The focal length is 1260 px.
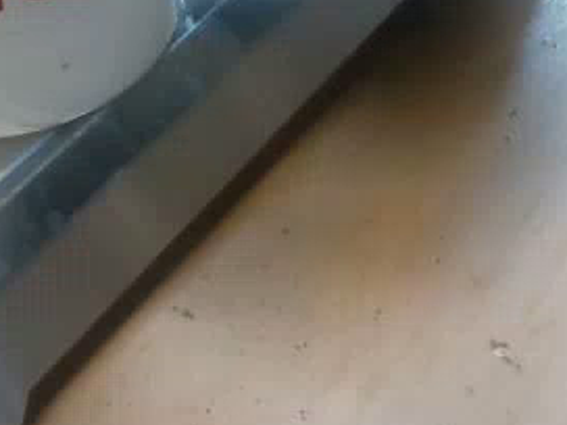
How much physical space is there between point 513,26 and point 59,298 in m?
0.17

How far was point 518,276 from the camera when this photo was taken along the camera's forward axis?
0.29m

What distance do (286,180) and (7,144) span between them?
0.09 meters

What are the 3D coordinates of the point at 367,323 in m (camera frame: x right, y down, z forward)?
(0.019, 0.025, 0.286)

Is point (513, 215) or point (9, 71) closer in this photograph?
point (9, 71)

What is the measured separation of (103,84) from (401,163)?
0.09 m

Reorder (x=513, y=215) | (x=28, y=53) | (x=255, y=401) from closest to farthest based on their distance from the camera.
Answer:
(x=28, y=53), (x=255, y=401), (x=513, y=215)

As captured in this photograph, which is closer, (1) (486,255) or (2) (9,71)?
(2) (9,71)

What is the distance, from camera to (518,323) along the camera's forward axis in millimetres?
286

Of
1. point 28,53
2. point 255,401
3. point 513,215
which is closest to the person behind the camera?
point 28,53

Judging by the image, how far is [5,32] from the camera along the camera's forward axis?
0.23m

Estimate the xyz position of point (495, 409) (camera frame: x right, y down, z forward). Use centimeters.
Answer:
(4.4, 4.1, 27.1)

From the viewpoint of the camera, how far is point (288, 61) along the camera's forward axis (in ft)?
0.95

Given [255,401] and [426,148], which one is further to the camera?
[426,148]

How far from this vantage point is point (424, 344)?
282mm

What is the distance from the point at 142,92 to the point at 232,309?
0.188 ft

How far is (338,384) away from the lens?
27.5cm

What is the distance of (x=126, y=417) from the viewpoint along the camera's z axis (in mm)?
270

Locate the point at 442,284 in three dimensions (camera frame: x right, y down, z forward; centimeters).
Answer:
(3.6, 1.6, 29.3)

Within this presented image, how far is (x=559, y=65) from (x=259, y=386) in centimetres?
12.7

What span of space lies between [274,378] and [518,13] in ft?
0.45

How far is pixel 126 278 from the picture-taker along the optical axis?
26.4 centimetres

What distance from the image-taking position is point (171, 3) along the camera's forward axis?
0.26 metres
